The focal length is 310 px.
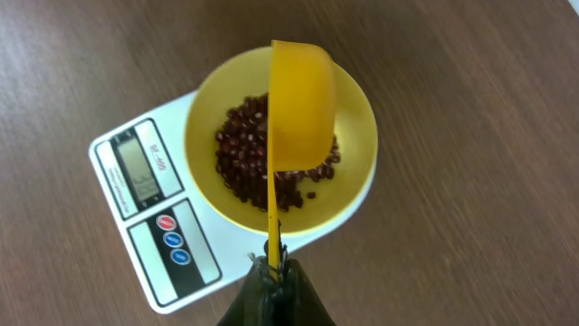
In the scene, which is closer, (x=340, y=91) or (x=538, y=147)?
(x=340, y=91)

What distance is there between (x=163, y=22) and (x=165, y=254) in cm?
21.3

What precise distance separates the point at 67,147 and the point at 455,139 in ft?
1.15

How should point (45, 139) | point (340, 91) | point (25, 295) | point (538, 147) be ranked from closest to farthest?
1. point (340, 91)
2. point (25, 295)
3. point (45, 139)
4. point (538, 147)

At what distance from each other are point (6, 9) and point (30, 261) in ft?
0.78

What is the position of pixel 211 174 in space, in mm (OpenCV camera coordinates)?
(-53, 8, 210)

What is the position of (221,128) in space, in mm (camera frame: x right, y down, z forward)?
(-51, -26, 228)

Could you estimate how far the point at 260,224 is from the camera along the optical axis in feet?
0.63

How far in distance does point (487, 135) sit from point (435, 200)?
3.18 inches

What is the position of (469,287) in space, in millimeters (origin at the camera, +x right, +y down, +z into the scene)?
(153, 105, 265)

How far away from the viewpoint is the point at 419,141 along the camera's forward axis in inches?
11.19

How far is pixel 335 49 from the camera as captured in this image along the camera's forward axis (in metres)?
0.30

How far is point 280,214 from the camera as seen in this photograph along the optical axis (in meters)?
0.22

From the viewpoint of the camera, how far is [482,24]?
1.015 ft

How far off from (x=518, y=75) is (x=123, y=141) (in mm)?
368

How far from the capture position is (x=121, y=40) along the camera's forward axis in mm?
285

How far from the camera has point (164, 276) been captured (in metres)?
0.23

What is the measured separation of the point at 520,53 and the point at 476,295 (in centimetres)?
23.3

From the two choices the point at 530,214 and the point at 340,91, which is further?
the point at 530,214

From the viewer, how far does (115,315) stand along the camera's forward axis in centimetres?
24.4

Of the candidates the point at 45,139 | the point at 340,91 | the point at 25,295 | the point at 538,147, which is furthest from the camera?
the point at 538,147

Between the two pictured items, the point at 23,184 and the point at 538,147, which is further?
the point at 538,147

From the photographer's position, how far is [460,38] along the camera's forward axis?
0.30 metres
